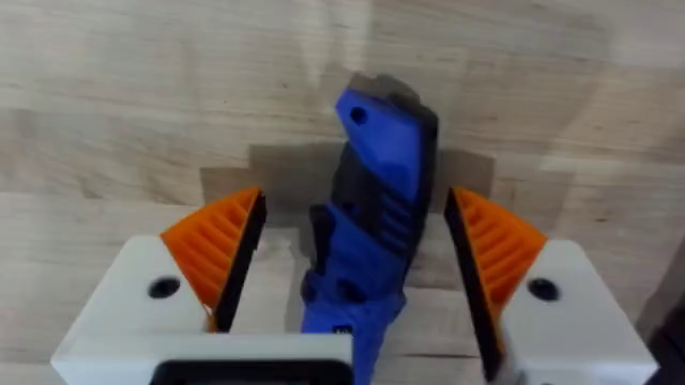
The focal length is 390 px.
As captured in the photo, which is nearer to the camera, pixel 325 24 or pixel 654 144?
pixel 325 24

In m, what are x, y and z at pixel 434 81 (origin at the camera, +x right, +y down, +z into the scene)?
(0.041, -0.050, 0.186)

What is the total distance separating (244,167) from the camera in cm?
20.4

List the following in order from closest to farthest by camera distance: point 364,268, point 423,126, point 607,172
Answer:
point 423,126 < point 364,268 < point 607,172

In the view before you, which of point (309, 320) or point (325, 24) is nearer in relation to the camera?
point (325, 24)

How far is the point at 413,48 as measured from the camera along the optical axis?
0.588 ft

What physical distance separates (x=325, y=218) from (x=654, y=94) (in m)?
0.169

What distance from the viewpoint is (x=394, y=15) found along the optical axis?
0.174 meters

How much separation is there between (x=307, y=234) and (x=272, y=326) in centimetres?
7.4

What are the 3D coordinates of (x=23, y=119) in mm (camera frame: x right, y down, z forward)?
(-160, -34, 193)

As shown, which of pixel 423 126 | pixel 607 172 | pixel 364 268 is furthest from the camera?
pixel 607 172

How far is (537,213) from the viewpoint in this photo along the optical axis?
216mm

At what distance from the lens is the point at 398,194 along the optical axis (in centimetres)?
17.0

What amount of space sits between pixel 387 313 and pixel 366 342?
1.9cm

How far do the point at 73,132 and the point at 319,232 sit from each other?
0.439ft

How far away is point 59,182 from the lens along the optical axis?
208 mm

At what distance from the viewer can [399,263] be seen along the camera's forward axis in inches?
7.31

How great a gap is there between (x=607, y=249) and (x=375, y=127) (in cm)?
16.5

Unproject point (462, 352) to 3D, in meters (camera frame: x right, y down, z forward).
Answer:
(0.077, 0.111, 0.261)

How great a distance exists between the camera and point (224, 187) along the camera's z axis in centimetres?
20.9

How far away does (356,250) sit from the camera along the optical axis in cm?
18.1

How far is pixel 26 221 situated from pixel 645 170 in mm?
337

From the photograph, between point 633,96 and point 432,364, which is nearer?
point 633,96
